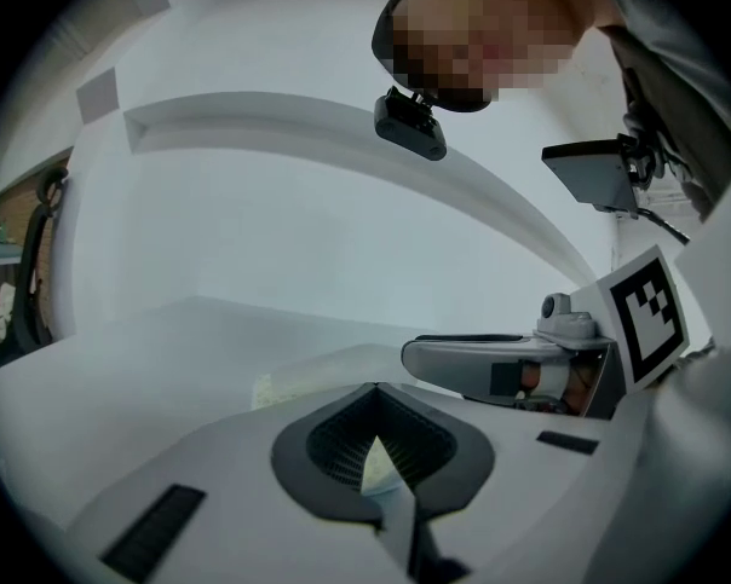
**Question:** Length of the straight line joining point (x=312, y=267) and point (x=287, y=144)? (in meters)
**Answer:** Approximately 0.519 meters.

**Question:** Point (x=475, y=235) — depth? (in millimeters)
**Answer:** Close to 829 millimeters.

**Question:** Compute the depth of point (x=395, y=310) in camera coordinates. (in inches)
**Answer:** Point (x=395, y=310) sits about 30.8 inches away.

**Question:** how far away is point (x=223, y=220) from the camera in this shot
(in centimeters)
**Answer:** Depth: 58.1 centimeters.

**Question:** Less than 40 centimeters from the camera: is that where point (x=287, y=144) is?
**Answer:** Nope

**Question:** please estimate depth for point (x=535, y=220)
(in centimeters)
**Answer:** Somewhere near 83.3 centimeters.

